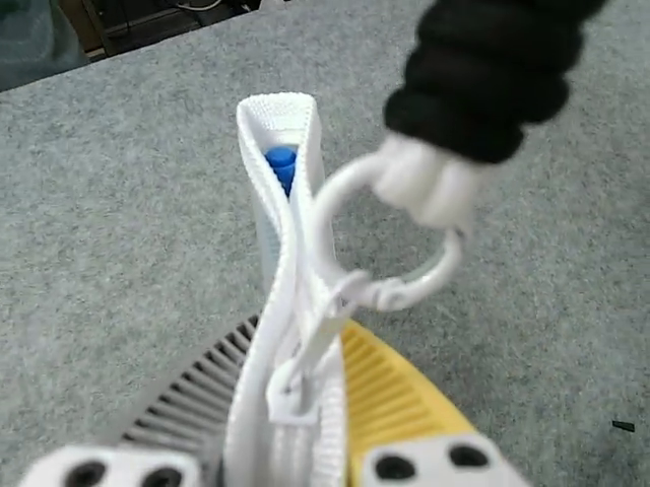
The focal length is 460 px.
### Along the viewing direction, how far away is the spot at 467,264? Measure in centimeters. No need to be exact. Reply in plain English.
The spot at 467,264 has a depth from the camera of 36 cm.

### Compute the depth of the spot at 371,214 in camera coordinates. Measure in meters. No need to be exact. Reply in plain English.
Seen from the camera, the spot at 371,214 lies at a depth of 0.37 m.

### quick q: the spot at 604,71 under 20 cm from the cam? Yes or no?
no

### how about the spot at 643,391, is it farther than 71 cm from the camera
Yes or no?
no

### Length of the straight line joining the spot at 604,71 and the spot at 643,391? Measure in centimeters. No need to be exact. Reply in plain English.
The distance of the spot at 604,71 from the spot at 643,391 is about 31 cm.

